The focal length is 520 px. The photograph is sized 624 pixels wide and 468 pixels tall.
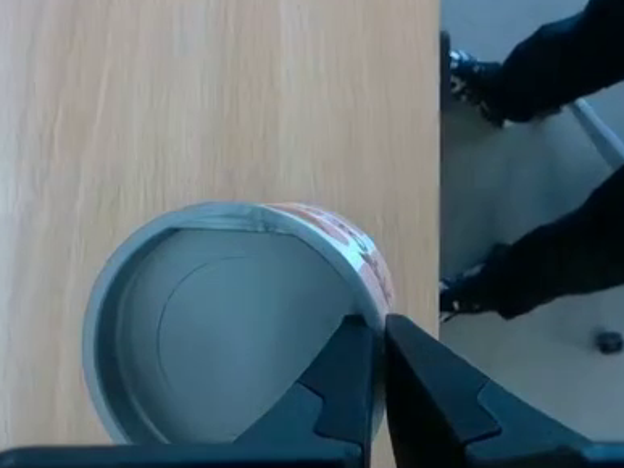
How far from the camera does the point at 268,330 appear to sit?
123 mm

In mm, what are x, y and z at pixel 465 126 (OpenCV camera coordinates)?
(323, -226, 1099)

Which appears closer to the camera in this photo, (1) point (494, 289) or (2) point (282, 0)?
(2) point (282, 0)

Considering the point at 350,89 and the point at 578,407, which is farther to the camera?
the point at 578,407

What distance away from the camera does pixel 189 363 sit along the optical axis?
0.412ft

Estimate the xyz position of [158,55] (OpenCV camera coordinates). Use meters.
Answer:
(-0.093, -0.108, 0.322)

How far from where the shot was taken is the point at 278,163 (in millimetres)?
336

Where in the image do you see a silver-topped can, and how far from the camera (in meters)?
[229, 333], 0.124 meters

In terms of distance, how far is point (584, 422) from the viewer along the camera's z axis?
114.8 centimetres

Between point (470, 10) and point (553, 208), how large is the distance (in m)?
0.469

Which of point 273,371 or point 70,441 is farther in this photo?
point 70,441

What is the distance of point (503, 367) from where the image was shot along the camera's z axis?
110.9 cm

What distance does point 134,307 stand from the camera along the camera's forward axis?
0.125 m

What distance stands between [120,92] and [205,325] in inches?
9.33

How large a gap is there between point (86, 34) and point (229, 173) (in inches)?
4.54

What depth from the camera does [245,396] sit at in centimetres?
12.5

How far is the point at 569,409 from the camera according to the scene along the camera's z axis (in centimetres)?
114.1
